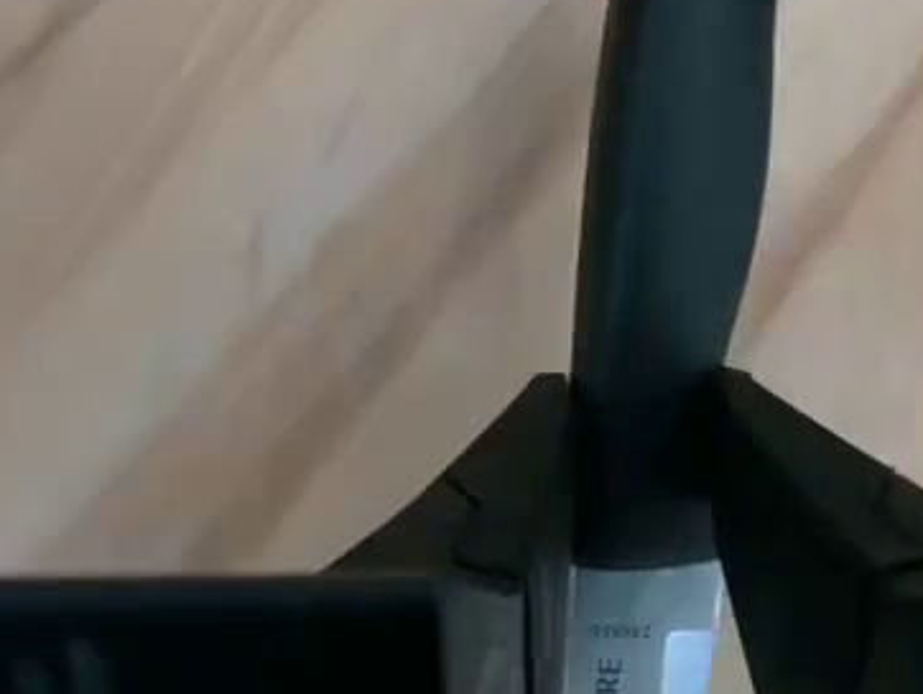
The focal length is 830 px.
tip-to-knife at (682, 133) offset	right by 0.5 cm; up by 3.6 cm; forward by 0.2 cm
